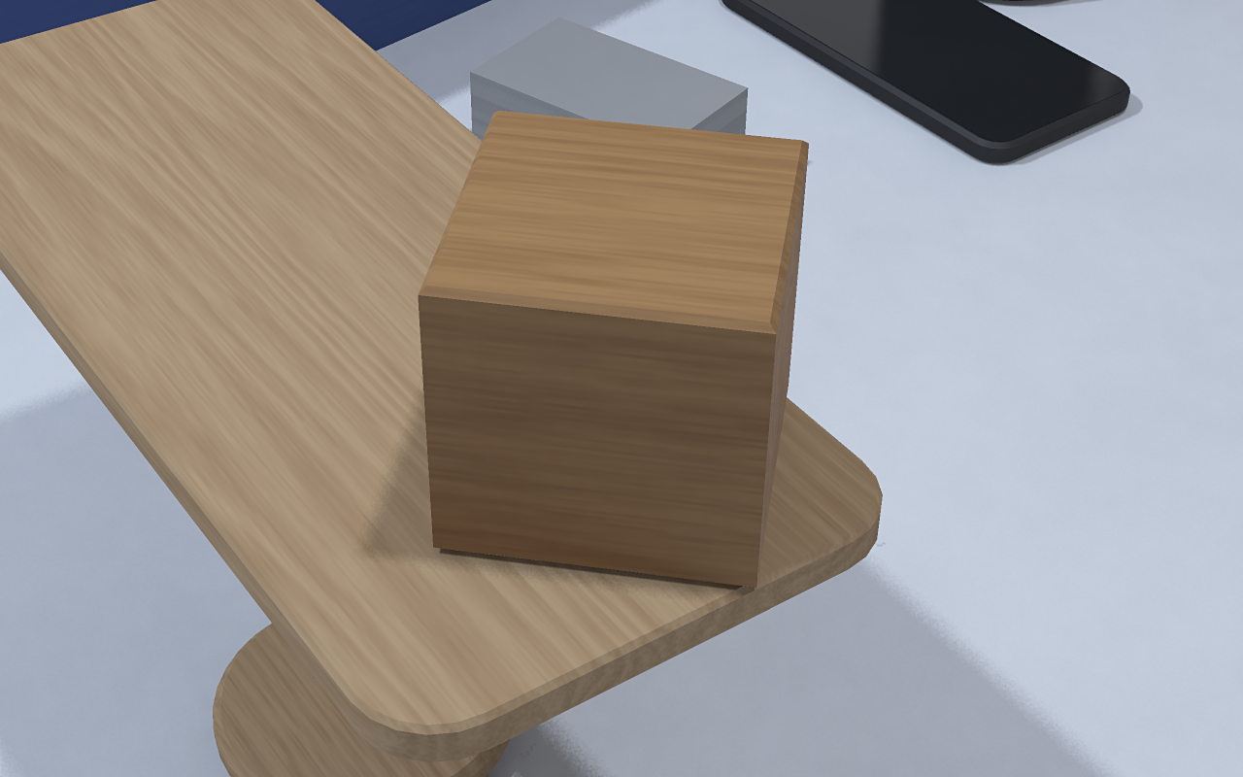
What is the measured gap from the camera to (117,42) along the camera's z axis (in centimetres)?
44.5

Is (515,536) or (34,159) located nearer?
(515,536)

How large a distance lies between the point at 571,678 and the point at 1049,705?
0.658 feet

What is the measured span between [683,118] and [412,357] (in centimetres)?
27.1

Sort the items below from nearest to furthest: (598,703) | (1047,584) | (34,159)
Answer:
(34,159) → (598,703) → (1047,584)

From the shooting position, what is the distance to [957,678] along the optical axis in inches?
18.55

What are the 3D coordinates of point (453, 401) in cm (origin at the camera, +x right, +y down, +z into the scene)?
(-2.5, 0.2, 29.7)

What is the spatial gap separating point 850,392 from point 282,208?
210 mm

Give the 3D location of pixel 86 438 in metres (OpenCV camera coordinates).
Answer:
(-0.143, 0.013, 0.535)

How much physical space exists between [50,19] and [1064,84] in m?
0.329

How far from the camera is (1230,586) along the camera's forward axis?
497 millimetres

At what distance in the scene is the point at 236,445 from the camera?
338 millimetres

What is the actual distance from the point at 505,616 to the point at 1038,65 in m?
0.434

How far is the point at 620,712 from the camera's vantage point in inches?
18.16

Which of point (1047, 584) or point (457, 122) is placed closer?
point (457, 122)

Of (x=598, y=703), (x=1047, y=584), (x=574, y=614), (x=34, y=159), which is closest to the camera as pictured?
(x=574, y=614)

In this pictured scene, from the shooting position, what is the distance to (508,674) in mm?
297

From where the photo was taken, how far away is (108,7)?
61.1cm

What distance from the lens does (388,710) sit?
0.291 m

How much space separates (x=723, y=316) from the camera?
28.1 cm

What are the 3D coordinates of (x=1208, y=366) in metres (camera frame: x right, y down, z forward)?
(0.166, -0.006, 0.567)

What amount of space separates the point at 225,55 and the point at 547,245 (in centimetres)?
17.3

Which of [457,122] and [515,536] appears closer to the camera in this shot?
[515,536]
